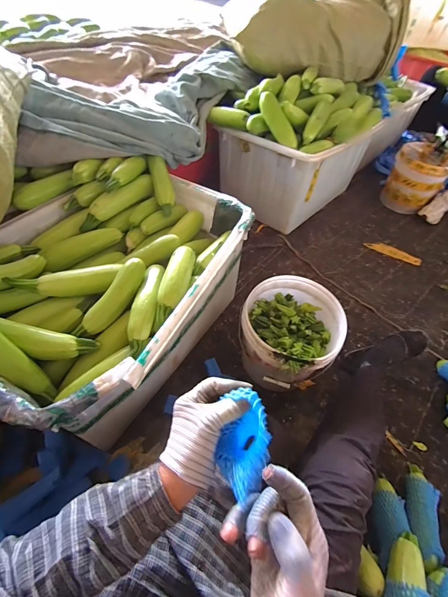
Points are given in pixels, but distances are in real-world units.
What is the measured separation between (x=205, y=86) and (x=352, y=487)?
1314 millimetres

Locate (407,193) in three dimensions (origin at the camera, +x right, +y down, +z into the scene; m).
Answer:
(0.888, -0.509, 1.399)

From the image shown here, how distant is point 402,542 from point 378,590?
4.06 inches

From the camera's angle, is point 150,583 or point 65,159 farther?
point 65,159

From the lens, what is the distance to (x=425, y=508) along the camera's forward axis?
0.657 metres

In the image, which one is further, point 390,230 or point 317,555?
point 390,230

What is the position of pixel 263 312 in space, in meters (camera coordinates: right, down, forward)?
(0.110, 0.039, 0.803)

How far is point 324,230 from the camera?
4.391ft

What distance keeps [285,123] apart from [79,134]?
66.5 cm

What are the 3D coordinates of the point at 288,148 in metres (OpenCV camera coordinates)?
(0.228, -0.530, 1.018)

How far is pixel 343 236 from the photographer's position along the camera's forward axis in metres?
1.330

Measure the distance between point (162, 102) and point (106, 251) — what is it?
0.678 m

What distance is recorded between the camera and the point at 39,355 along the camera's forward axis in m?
0.544

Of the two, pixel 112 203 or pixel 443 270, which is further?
pixel 443 270

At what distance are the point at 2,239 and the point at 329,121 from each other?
3.752 feet

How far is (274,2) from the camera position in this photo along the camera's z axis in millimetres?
1058

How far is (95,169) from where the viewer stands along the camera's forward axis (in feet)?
2.582

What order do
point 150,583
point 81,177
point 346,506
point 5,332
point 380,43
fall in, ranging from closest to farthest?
1. point 150,583
2. point 346,506
3. point 5,332
4. point 81,177
5. point 380,43

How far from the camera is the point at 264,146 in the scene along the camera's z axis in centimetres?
105.8

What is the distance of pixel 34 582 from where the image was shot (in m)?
0.274

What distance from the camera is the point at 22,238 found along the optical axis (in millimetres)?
740

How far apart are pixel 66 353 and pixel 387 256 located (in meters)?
1.280

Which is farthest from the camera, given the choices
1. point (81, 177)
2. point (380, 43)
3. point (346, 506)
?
point (380, 43)
